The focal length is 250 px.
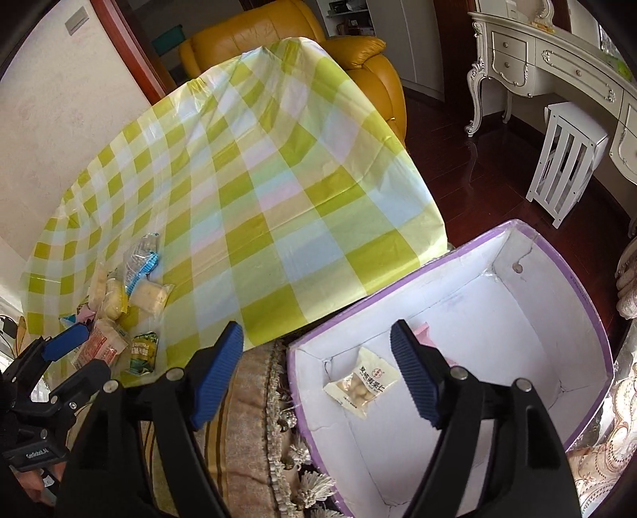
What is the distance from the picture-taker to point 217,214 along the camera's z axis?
0.32 m

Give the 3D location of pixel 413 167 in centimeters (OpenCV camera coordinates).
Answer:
(9.5, -9.4, 21.7)

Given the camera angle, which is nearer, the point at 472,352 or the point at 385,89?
the point at 472,352

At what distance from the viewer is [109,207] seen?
47.4cm

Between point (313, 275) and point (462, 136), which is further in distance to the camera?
point (462, 136)

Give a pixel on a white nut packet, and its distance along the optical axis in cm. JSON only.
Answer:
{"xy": [362, 382], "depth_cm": 26.8}

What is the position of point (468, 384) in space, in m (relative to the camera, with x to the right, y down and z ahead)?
(0.050, 0.041, 0.063)

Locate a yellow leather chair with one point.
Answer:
[277, 24]

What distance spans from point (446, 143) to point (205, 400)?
58.97 inches

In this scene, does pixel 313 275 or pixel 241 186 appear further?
pixel 241 186

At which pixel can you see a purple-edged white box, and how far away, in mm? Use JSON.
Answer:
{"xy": [517, 287], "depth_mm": 256}

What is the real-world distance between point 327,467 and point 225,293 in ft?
0.66

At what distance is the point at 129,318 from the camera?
274 millimetres

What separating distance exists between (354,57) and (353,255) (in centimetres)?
102.2

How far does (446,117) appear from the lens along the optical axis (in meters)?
1.28

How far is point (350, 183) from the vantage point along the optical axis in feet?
0.88

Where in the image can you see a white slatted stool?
[565, 159]

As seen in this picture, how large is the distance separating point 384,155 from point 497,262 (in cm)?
22.1

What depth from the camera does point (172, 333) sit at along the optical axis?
0.24 m

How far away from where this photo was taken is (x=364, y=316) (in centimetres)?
24.5

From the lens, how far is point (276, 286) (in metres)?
0.23
